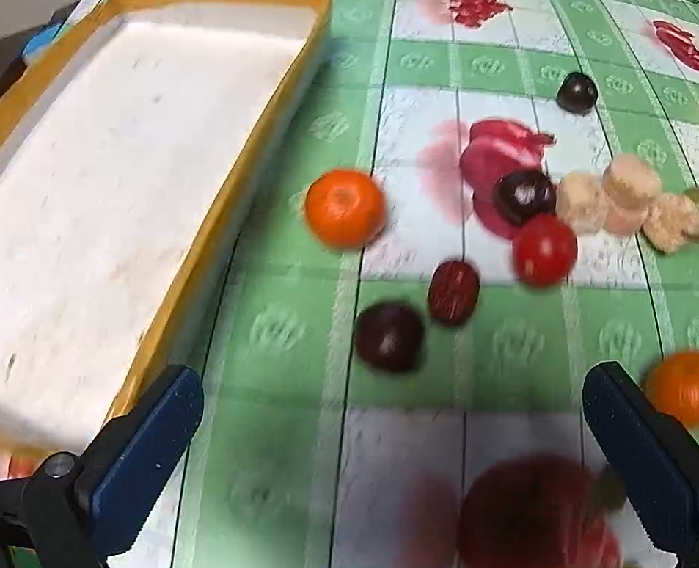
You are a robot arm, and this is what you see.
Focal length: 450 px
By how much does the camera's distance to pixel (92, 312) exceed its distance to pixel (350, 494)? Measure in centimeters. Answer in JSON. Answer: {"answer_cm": 3.7}
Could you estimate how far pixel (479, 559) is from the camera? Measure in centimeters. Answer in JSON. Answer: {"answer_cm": 14.0}
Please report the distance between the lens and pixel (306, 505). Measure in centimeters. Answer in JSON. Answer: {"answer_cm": 15.5}
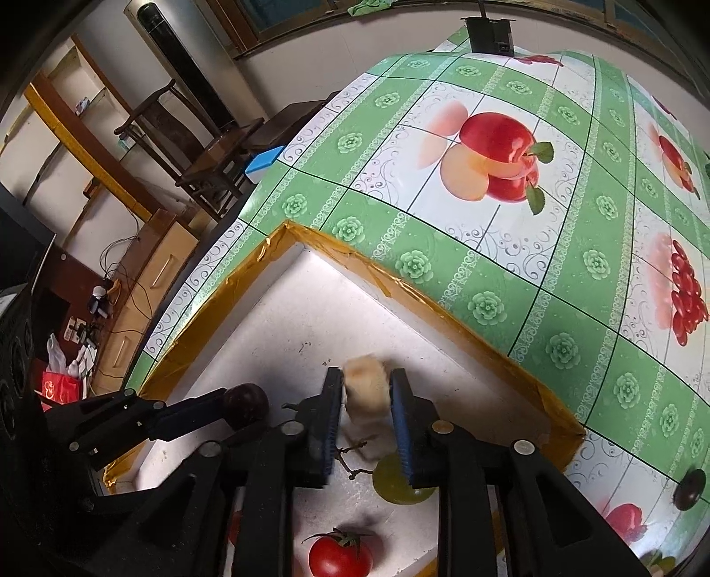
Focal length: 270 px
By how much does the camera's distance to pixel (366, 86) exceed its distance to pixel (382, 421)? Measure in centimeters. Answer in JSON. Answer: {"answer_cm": 7.1}
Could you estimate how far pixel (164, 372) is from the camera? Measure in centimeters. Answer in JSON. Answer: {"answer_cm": 14.2}
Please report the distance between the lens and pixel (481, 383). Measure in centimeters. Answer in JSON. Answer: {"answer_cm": 12.1}
